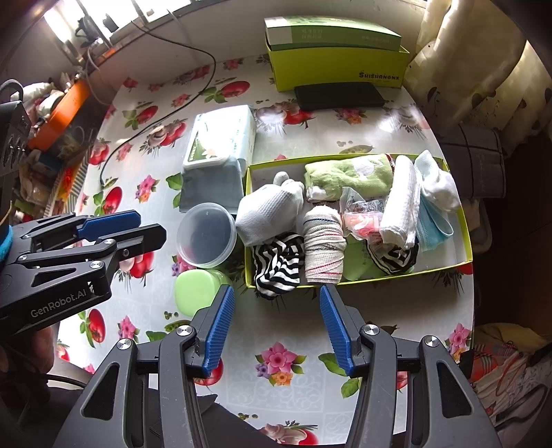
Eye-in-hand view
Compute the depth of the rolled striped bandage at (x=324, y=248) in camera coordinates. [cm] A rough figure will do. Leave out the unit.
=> 21
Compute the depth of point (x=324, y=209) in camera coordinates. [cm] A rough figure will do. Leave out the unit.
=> 22
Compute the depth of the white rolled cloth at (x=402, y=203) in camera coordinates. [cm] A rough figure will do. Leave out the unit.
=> 17
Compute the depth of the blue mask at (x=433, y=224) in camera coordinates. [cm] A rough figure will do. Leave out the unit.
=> 21
